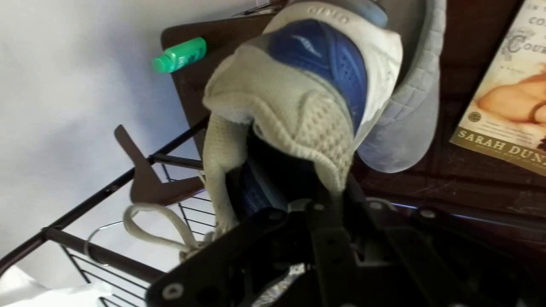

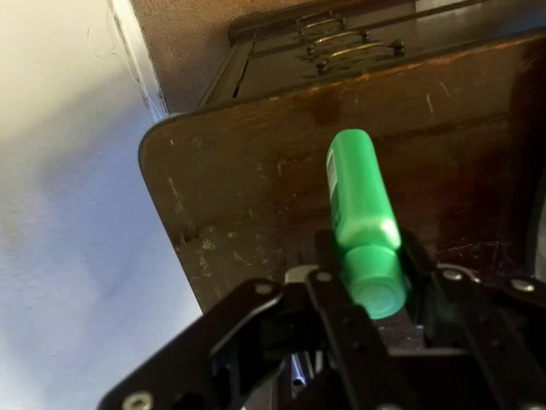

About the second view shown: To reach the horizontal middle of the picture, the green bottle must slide left.
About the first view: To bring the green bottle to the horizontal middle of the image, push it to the right.
